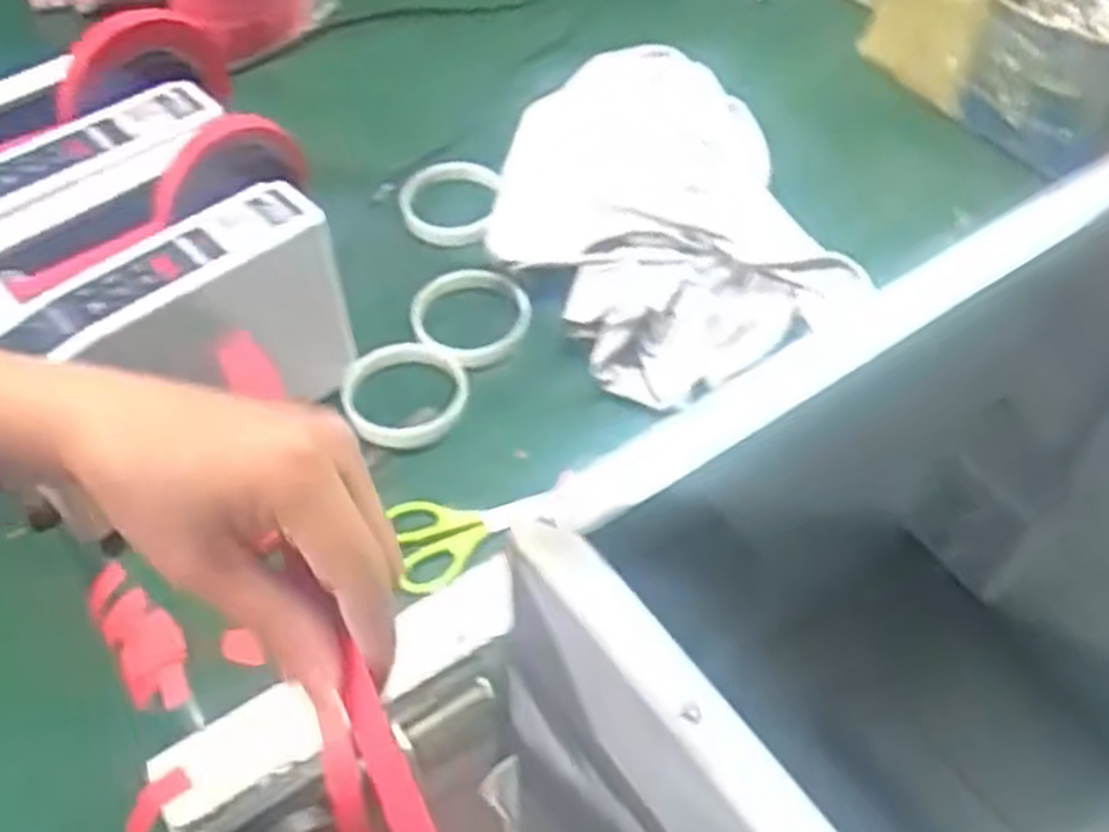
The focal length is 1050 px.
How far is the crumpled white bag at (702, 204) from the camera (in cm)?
82.2
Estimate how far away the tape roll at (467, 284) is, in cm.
76.9
